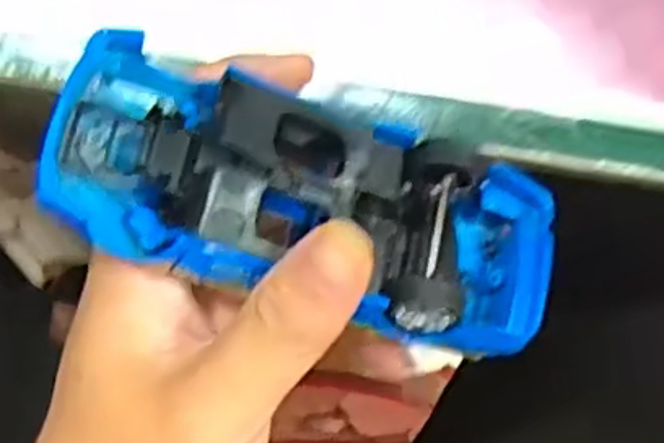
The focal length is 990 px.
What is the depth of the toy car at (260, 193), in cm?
25.9
